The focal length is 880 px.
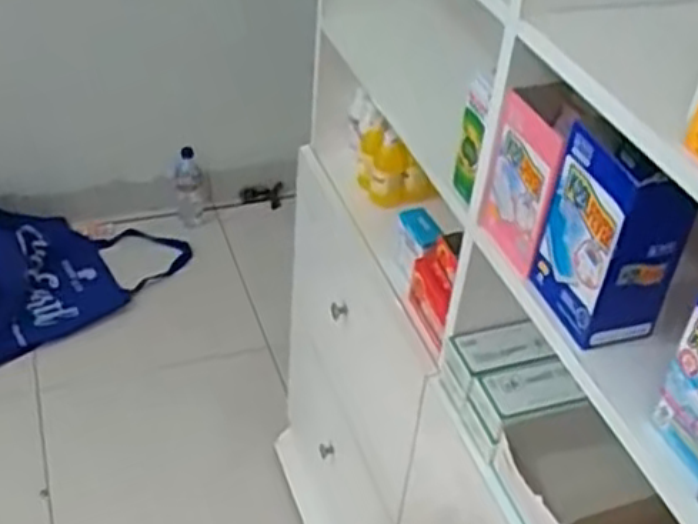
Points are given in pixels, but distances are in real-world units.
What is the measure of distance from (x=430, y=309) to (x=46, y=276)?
4.005 ft

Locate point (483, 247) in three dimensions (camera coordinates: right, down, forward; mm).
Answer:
(131, -14, 862)

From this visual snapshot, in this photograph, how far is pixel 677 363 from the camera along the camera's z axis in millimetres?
640

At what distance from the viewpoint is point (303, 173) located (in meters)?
1.379

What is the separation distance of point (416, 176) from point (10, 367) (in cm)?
103.1

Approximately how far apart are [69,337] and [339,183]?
0.831 meters

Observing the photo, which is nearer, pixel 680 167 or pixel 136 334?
pixel 680 167

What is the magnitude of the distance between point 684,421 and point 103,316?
1529mm

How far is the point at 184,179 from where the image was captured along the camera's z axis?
2161 mm

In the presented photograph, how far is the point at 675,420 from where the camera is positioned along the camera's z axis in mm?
656

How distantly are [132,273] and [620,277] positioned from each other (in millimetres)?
1537

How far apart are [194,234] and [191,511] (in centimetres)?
82.1

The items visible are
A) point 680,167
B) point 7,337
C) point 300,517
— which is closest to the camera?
point 680,167

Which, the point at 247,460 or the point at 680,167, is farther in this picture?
the point at 247,460

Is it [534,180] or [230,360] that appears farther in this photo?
[230,360]

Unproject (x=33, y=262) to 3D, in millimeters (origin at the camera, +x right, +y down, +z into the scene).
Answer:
(-707, 0, 1977)

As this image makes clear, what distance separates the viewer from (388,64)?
123.5cm

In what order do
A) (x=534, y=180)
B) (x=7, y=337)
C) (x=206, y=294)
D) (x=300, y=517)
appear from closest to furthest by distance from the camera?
(x=534, y=180)
(x=300, y=517)
(x=7, y=337)
(x=206, y=294)

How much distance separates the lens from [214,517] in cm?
166.8

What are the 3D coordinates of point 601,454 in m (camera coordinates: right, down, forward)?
(0.257, 0.196, 0.900)

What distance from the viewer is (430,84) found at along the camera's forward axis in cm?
126.1

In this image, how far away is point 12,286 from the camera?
1.889 meters

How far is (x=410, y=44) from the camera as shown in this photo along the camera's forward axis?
1223 mm
